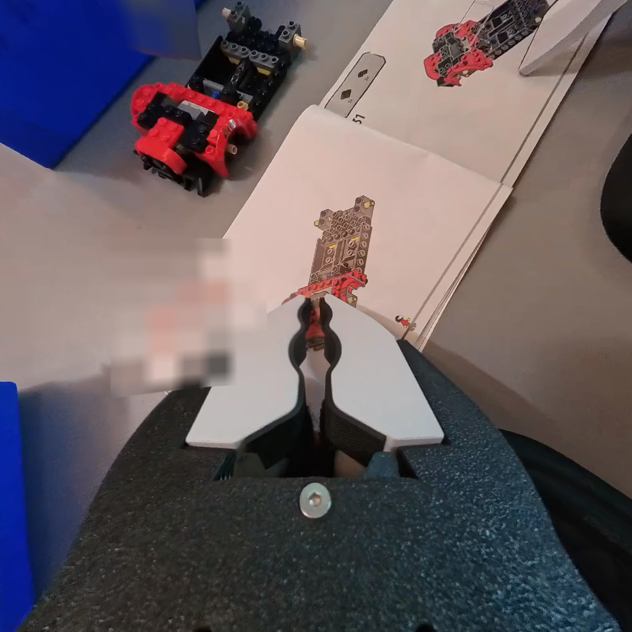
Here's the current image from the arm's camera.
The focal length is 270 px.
Which is at a greater distance from the camera, the point at column 2, row 188 or the point at column 524, row 214?
A. the point at column 2, row 188 B. the point at column 524, row 214
=> A
Find the real distance, not the image one, between the point at column 524, row 214 and the point at column 2, row 162.
A. 19.6 cm B. 35.2 cm
=> B
From the camera, how far is the point at column 154, row 410?
A. 11.8 cm B. 7.2 cm C. 4.3 cm D. 19.6 cm
=> B
How far back from the lens is the point at column 376, row 193?
A. 36.6 cm B. 15.6 cm C. 56.1 cm D. 23.9 cm
=> B
